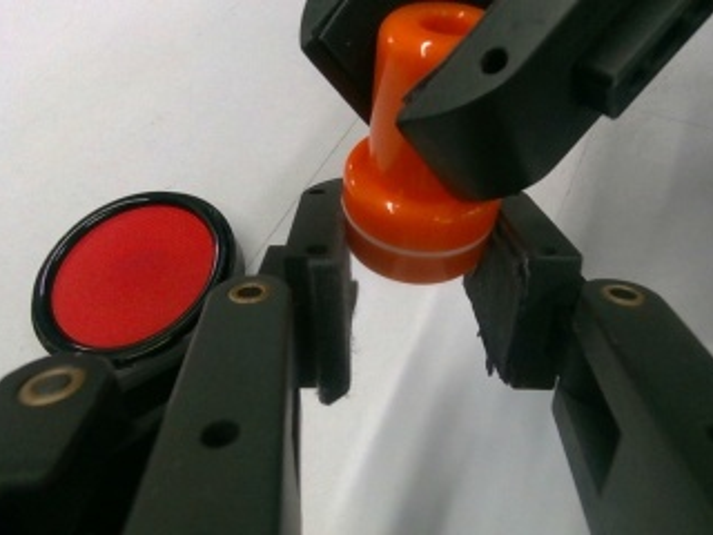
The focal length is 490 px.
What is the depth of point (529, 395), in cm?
14.0
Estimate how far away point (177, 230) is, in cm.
17.0
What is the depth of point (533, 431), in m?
0.135
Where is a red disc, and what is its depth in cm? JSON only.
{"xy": [132, 279], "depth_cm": 16.0}
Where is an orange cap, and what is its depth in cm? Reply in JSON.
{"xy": [417, 230], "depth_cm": 8.0}
